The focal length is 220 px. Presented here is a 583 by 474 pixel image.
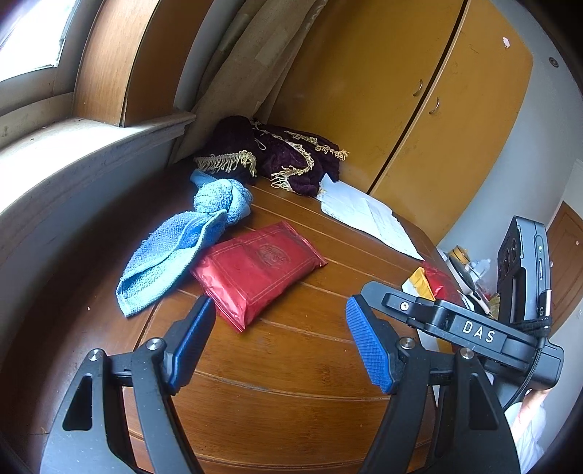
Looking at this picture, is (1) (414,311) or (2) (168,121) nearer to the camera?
(1) (414,311)

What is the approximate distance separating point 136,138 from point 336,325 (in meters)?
0.286

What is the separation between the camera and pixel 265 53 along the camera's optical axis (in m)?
0.292

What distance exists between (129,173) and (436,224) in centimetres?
97.0

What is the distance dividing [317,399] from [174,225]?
0.694 ft

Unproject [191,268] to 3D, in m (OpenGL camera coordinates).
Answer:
(-0.076, -0.025, -0.182)

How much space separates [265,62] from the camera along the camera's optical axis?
314 mm

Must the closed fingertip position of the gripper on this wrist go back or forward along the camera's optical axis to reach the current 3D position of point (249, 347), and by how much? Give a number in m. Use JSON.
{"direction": "forward", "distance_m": 0.037}

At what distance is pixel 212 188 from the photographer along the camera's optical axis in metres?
0.240

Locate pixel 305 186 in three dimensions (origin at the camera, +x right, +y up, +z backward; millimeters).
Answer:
(50, 106, -440)

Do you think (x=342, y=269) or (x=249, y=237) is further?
(x=342, y=269)

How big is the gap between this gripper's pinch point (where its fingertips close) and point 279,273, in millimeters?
87

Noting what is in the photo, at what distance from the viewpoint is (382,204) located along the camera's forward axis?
2.280 ft

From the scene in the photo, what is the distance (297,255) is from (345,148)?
51.5cm

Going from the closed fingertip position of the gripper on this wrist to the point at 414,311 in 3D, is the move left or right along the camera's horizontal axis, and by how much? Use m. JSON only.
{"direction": "right", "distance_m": 0.083}

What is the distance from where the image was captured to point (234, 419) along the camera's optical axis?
116mm

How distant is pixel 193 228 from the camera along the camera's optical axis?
210 mm

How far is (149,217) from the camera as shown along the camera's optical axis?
22.9 centimetres

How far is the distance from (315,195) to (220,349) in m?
0.379

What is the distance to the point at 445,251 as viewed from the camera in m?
1.433

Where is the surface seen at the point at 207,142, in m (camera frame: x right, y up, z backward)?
(-0.131, 0.173, -0.360)

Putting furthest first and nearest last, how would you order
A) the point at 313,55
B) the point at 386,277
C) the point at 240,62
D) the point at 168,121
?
the point at 313,55, the point at 386,277, the point at 240,62, the point at 168,121

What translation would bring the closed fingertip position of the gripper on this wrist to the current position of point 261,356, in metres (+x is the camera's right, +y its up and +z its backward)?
(-0.015, -0.060, -0.035)

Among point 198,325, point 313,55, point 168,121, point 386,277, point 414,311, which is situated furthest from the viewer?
point 313,55

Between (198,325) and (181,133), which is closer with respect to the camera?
(198,325)

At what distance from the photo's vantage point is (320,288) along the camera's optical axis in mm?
259

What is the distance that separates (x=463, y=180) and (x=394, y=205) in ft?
1.058
